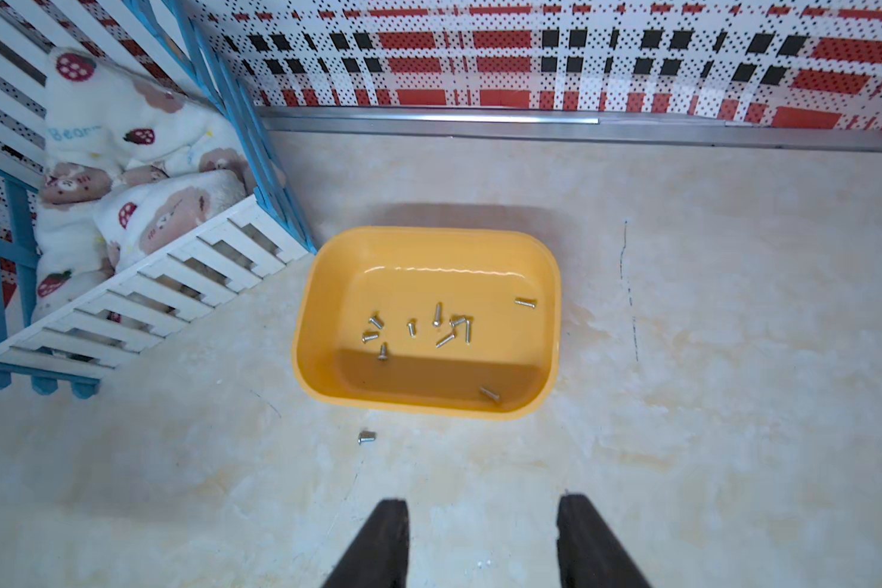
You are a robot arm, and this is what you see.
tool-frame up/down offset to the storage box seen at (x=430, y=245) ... 5 centimetres down
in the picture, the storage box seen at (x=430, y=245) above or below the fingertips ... above
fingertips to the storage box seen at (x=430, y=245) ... 34 centimetres
